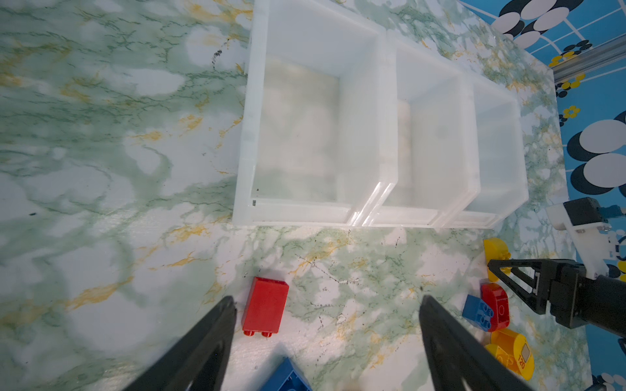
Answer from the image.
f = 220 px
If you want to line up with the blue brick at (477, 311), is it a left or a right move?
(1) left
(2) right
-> 2
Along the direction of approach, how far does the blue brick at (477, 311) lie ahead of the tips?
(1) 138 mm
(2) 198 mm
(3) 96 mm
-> 1
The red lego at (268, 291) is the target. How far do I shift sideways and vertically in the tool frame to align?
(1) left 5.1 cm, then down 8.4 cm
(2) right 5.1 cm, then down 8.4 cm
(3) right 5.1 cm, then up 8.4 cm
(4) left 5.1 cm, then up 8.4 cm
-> 1
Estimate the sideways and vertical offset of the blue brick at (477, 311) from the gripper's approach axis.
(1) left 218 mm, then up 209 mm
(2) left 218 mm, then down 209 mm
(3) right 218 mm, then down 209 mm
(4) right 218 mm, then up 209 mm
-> 3
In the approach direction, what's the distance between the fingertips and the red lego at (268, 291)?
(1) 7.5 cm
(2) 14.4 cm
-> 1
